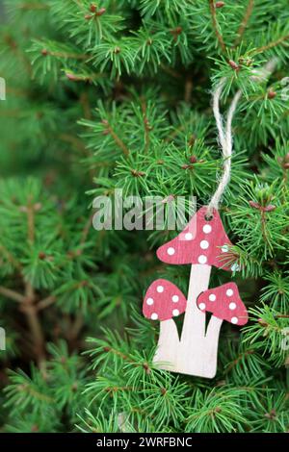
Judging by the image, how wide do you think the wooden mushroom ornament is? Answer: 1.7 inches
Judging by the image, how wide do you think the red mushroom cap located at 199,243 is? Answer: 1.3 inches
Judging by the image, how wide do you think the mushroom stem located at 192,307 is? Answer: 0.4 inches
